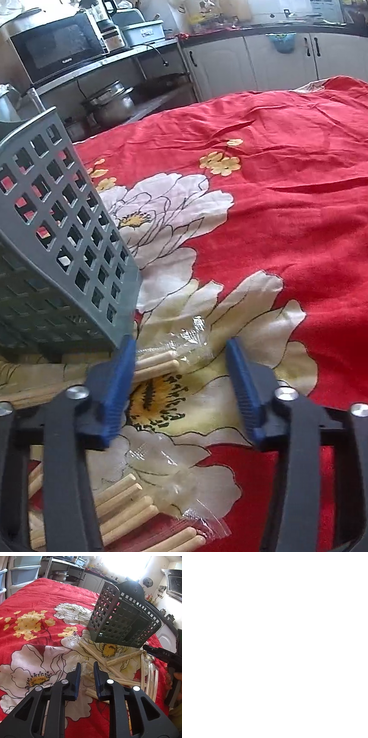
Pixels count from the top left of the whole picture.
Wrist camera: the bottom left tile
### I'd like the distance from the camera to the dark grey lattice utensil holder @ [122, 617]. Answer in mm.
approx. 143 mm

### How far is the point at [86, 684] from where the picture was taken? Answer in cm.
approx. 12.0 cm

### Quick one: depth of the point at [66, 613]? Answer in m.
approx. 0.202 m

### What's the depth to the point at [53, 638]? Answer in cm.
approx. 14.3 cm

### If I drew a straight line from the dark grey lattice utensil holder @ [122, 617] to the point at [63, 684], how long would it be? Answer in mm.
approx. 139 mm

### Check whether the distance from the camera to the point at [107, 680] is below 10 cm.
yes

